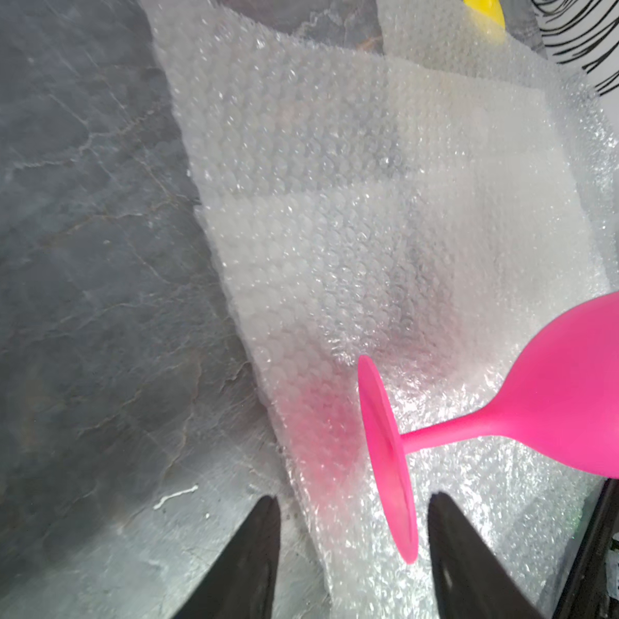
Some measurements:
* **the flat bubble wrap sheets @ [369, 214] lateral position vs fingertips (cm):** right by 0.9
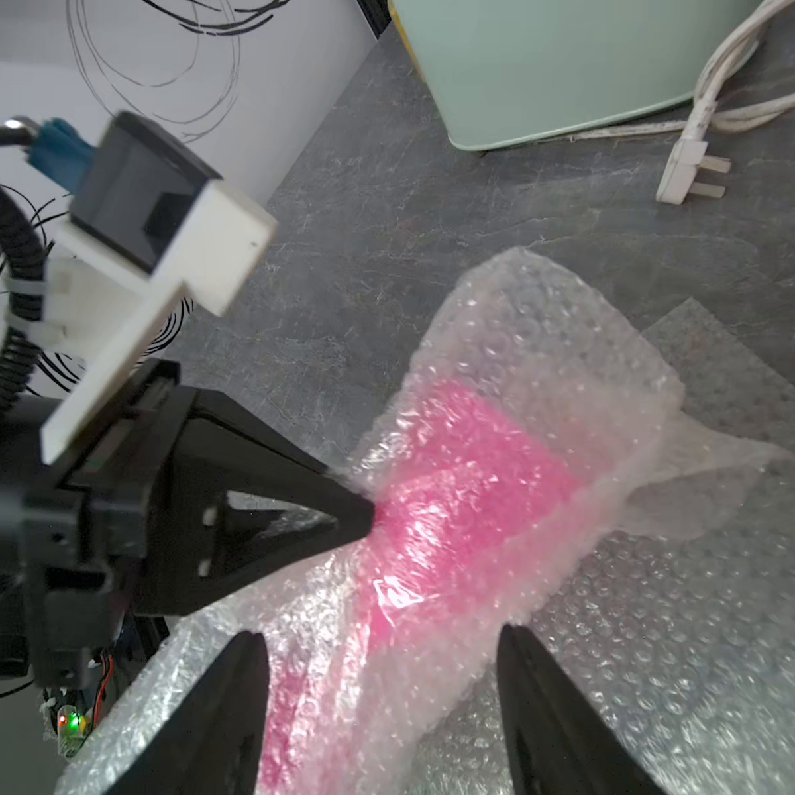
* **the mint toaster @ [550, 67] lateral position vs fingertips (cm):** right by 11.5
